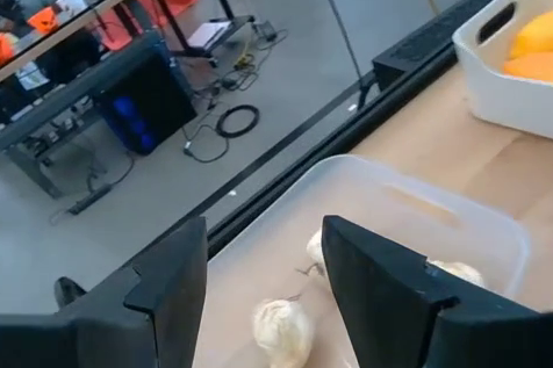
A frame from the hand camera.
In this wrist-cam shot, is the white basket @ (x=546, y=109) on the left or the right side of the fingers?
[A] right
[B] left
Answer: [A] right
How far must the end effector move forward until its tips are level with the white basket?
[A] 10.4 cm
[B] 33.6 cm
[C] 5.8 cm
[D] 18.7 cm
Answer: [D] 18.7 cm
